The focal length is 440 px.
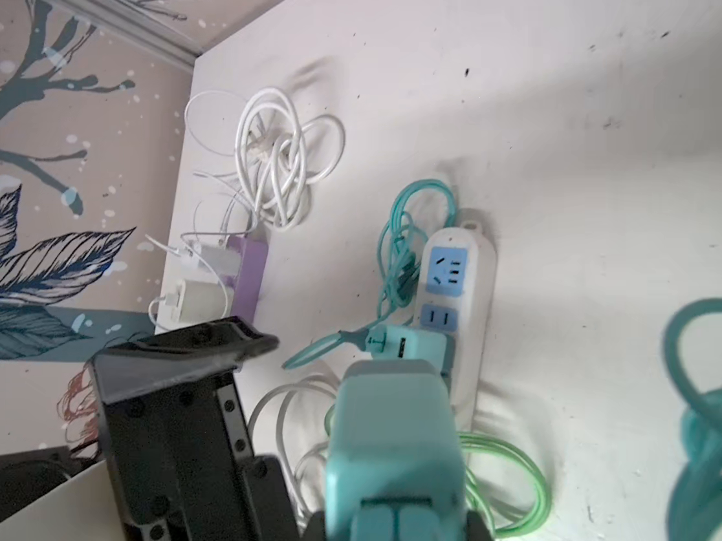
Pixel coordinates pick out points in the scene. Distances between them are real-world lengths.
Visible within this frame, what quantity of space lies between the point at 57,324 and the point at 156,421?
0.68m

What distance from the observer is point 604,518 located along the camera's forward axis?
245mm

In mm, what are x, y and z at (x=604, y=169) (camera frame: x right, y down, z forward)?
(160, -62, 274)

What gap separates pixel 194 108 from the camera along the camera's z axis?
795 millimetres

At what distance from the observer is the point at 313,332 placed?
469 millimetres

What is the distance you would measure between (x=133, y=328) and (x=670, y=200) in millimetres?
840

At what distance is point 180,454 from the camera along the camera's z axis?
207 millimetres

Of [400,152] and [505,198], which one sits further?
[400,152]

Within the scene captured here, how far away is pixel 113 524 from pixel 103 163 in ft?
2.40

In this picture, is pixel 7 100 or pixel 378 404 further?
pixel 7 100

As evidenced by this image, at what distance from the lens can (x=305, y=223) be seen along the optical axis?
0.51 meters

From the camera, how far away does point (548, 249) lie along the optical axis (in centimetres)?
29.5

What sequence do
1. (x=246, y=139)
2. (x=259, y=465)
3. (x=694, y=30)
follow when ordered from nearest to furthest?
(x=259, y=465), (x=694, y=30), (x=246, y=139)

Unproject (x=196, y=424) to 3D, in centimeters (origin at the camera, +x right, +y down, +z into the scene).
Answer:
(-7.8, 7.0, 21.5)

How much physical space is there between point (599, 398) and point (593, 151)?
15.1 cm

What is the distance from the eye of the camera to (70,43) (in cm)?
75.3

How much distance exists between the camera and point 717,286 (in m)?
0.22

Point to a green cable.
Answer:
(539, 483)
